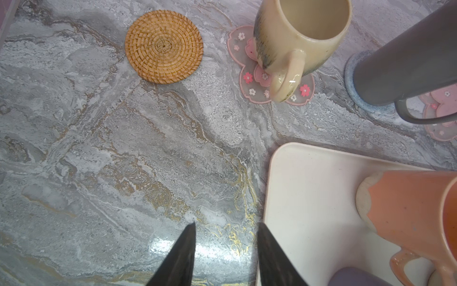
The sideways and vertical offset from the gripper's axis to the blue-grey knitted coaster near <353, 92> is 0.21 metres right and 0.04 metres up.
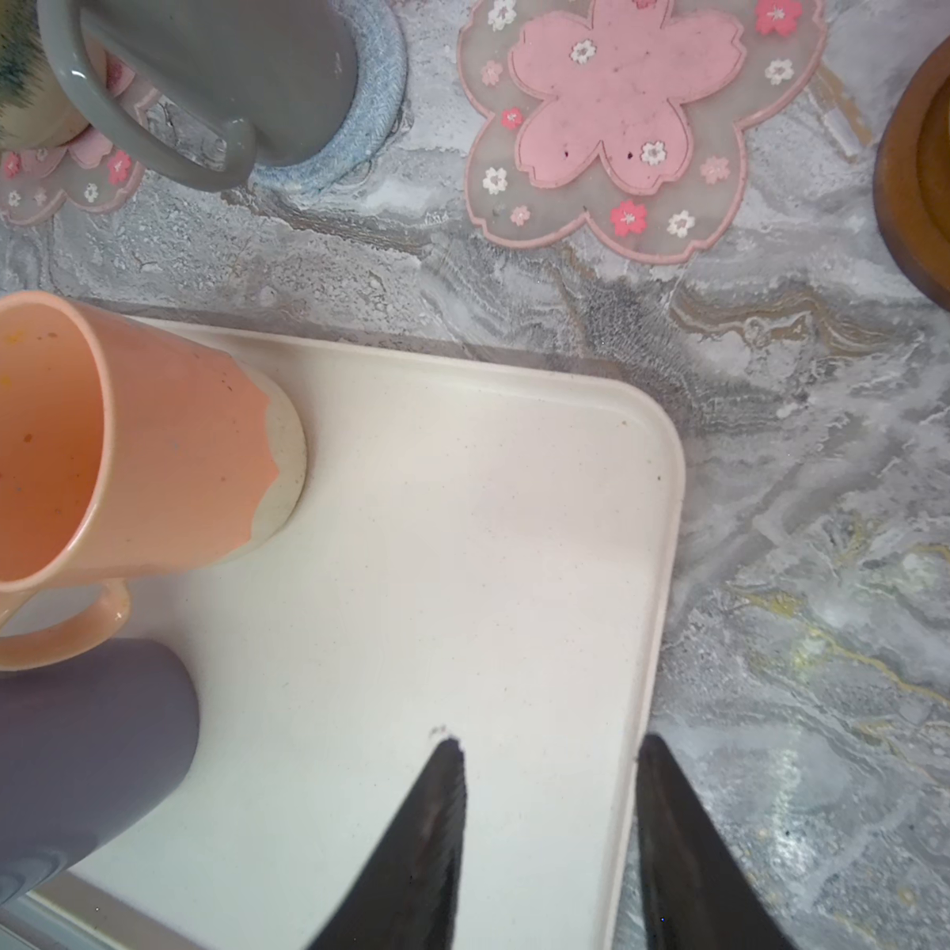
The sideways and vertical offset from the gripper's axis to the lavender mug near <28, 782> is 0.18 metres left and 0.09 metres down.
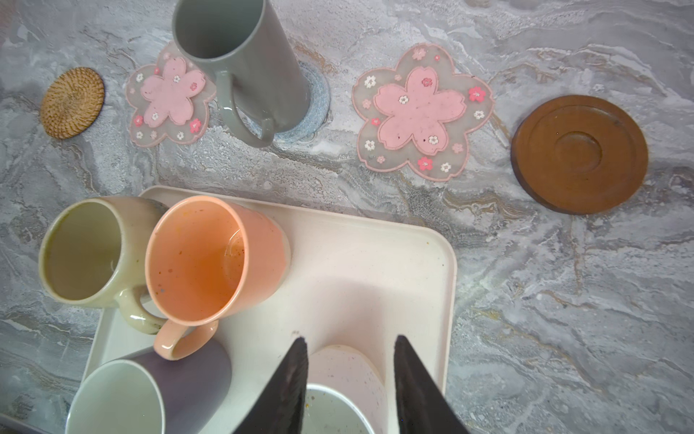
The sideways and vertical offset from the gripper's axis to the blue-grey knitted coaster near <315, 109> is 0.04 metres left and 0.06 metres up.
